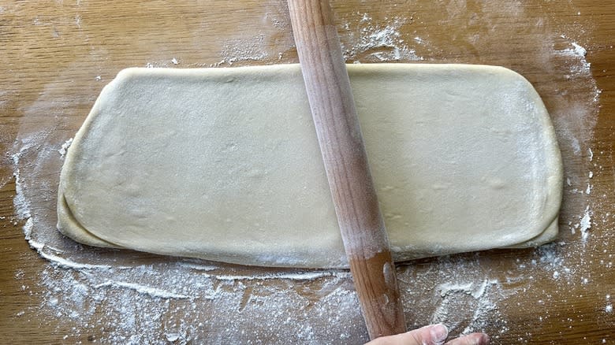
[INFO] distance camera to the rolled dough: 583 millimeters.
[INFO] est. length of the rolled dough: 470 millimeters.
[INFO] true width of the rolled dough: 187 millimeters.
